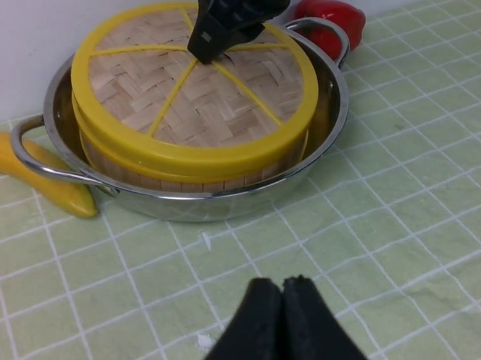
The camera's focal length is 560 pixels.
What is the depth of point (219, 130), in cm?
45.9
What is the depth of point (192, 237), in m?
0.487
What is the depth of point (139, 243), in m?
0.479
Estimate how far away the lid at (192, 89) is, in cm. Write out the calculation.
True size ≈ 21.1 cm
Endpoints: (74, 89), (317, 89)
Apparent size = 317 - 74 = 243 px
Distance from the camera = focal length × true size / apparent size = 560 × 21.1 / 243 = 48.6 cm
